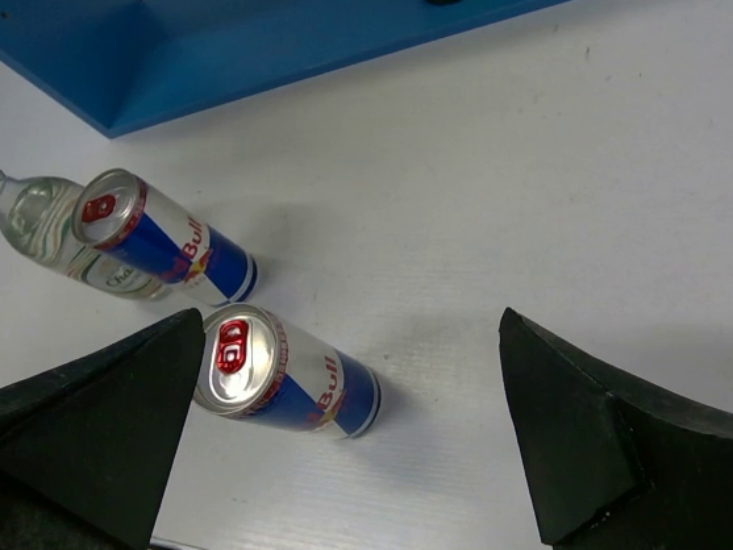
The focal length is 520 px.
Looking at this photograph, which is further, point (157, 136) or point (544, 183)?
point (157, 136)

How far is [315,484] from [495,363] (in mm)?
140

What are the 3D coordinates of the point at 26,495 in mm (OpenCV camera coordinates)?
(-49, 32, 75)

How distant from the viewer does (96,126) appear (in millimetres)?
538

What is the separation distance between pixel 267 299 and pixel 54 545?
1.054ft

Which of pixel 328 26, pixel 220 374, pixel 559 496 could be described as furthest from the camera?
pixel 328 26

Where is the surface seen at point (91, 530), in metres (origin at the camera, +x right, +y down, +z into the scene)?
(-0.049, 0.045, 0.092)

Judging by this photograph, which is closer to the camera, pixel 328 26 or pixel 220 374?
pixel 220 374

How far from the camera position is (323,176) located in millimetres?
426

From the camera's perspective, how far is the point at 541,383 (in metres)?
0.113

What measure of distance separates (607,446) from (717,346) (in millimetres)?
251

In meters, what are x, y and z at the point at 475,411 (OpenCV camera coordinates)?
(0.066, 0.083, 0.316)

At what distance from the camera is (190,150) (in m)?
0.500

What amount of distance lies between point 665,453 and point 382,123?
387mm

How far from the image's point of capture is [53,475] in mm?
80

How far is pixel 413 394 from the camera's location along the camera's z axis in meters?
0.334

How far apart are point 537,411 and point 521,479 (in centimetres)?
20.3

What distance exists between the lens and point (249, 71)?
1.628 feet

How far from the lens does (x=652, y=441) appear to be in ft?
0.229

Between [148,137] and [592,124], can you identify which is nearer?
[592,124]

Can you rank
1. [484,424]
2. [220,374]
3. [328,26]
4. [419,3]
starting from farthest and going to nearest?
[328,26] > [419,3] > [484,424] > [220,374]

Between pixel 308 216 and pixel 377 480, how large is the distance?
20.5 centimetres

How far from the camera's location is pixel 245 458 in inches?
14.23
